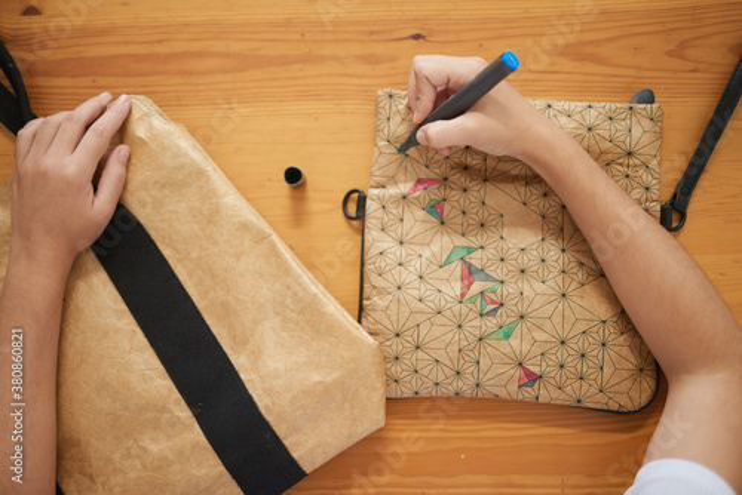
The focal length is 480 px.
In camera coordinates, the point at (103, 295) has a depth of 47 centimeters.
From the look of it, the black marker is 43 centimeters from the camera.
Of the two, the point at (172, 60) and the point at (353, 423), the farther is the point at (172, 60).
The distance of the black marker at pixel (468, 95) from the flat pouch with pattern at pixel (503, 267) is about 18 centimeters.
Along the camera's viewing axis, the flat pouch with pattern at pixel (503, 267) is 50 centimeters out.
In camera coordinates, the point at (650, 254) has a depth of 45 centimeters.
Straight-line distance, the point at (103, 295) to the point at (172, 60): 28 centimeters.
